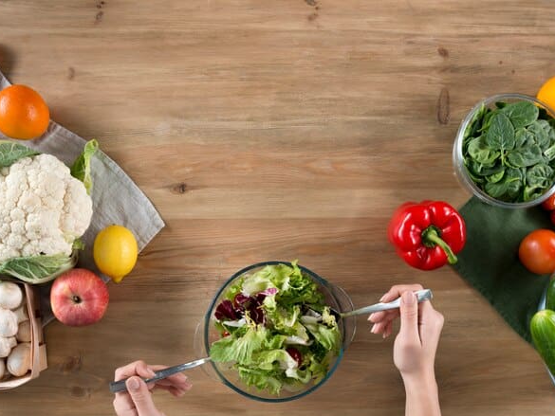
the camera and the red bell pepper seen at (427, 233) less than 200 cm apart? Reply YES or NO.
YES
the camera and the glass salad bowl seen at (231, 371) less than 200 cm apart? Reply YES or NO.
YES
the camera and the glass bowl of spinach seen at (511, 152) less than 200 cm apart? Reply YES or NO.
YES
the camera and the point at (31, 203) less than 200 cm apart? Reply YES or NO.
YES
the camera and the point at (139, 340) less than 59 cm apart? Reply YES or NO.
NO
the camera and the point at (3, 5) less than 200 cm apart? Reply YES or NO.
YES
